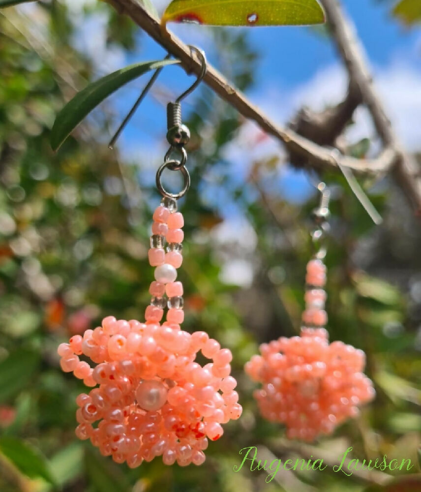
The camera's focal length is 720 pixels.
**Question:** how wide the beaded earring at column 155, row 356 is (metres)? Answer in JSON.
**Answer:** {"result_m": 0.024}

**Question:** length the beaded earring at column 155, row 356 please
Use metres. Answer in JSON.
**Answer:** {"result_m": 0.060}

**Question:** What's the z-distance of the white pearl bead at column 151, row 395 from the camera (metres)? Answer in JSON.
**Answer:** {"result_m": 0.100}

**Question:** Can you measure the beaded earring at column 155, row 356 to the green leaf at column 96, row 98 (metres)? Answer in JSON.
**Answer:** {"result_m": 0.036}

**Question:** what is distance of the silver jump ring at column 173, row 168 to the camera
Use metres. Answer in JSON.
**Answer:** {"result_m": 0.114}

**Question:** How far does the beaded earring at column 155, row 356 lie from the point of view of this shot (metres)? Answer in JSON.
**Answer:** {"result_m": 0.100}

